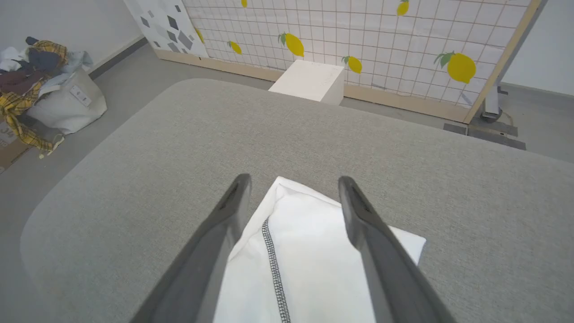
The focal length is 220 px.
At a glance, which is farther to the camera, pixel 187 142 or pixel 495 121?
pixel 495 121

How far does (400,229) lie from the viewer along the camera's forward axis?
0.23 meters

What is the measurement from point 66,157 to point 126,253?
1274 mm

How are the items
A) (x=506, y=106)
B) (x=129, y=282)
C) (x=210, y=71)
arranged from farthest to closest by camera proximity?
(x=210, y=71)
(x=506, y=106)
(x=129, y=282)

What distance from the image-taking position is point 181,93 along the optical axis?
0.53 m

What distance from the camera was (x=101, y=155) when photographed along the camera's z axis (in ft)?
1.41

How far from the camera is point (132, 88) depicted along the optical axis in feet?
4.59

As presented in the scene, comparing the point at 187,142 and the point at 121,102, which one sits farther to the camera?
the point at 121,102

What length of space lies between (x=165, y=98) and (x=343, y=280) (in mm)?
537

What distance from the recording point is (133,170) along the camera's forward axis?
0.38 meters

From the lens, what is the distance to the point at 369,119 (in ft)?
1.20

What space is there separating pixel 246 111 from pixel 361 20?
556 millimetres

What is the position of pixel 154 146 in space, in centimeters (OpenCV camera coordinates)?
(-24.8, -2.8, 41.1)

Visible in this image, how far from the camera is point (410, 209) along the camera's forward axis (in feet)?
0.84

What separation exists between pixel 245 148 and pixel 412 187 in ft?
0.81

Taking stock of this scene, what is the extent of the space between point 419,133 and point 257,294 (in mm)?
311

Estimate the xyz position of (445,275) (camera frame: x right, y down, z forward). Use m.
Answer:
(0.158, 0.113, 0.212)

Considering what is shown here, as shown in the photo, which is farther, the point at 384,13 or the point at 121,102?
the point at 121,102

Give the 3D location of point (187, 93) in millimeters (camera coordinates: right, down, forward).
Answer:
(-236, -161, 521)

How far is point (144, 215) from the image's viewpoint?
12.33 inches

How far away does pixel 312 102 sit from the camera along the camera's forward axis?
423mm

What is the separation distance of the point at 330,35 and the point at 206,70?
0.86m

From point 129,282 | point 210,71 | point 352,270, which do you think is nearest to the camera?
point 352,270
